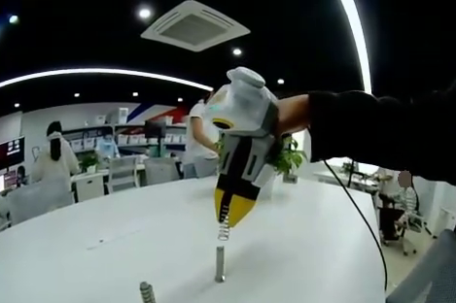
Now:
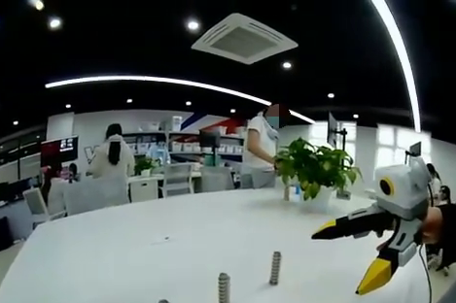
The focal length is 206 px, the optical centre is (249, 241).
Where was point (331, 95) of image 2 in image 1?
[280, 81]
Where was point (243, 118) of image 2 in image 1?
[189, 107]
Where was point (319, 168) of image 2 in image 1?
hidden
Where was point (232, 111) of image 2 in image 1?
[180, 100]
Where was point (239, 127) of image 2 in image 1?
[186, 116]
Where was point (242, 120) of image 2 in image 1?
[188, 109]
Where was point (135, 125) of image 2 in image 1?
[82, 120]
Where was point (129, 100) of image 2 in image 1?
[77, 94]
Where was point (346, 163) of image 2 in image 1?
[292, 147]
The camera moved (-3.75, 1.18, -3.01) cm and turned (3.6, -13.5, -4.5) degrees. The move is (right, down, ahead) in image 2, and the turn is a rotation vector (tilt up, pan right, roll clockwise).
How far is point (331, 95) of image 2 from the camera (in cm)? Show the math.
In image 1: (280, 81)
Lens distortion: too large to triangulate
Estimated depth ≈ 376.4 cm
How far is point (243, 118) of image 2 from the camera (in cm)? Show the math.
In image 1: (189, 107)
Lens distortion: too large to triangulate
Estimated depth ≈ 574.0 cm
